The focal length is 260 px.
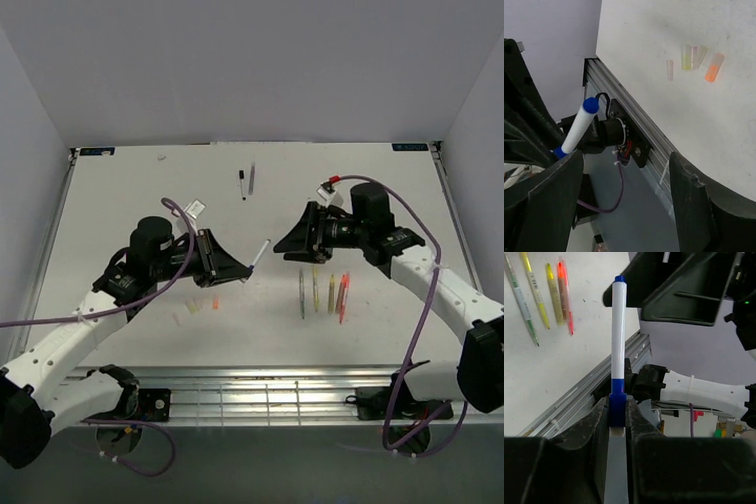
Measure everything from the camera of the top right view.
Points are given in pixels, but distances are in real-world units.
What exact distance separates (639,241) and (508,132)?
1.675 ft

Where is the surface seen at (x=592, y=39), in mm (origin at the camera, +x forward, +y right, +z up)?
(791, -113, 263)

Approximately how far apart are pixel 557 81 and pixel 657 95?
44.0 cm

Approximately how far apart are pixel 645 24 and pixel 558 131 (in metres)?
0.36

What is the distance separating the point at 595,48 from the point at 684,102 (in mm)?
484

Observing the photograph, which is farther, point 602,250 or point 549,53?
point 602,250

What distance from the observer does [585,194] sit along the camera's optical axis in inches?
35.38

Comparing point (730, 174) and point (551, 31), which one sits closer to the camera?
point (730, 174)

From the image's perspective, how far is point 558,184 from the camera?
102 millimetres

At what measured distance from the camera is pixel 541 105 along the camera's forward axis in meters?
0.23

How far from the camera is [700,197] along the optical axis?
8.2 centimetres

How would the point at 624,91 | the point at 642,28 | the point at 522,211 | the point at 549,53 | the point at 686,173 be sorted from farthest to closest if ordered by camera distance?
the point at 549,53 > the point at 624,91 > the point at 642,28 > the point at 686,173 > the point at 522,211

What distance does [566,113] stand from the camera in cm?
90.9

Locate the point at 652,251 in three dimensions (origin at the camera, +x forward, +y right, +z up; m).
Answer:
(0.582, 0.050, -0.284)

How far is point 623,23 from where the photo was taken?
0.59m

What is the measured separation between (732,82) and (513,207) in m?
0.32

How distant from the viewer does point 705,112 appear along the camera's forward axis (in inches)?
15.03

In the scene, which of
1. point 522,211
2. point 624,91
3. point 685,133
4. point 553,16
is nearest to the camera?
point 522,211

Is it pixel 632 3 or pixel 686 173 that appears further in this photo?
pixel 632 3

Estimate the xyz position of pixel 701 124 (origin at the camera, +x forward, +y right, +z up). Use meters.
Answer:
(0.392, 0.109, 0.003)

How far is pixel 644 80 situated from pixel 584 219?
1.885ft

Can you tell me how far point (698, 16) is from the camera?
37.2 cm

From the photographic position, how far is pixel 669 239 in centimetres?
51.1
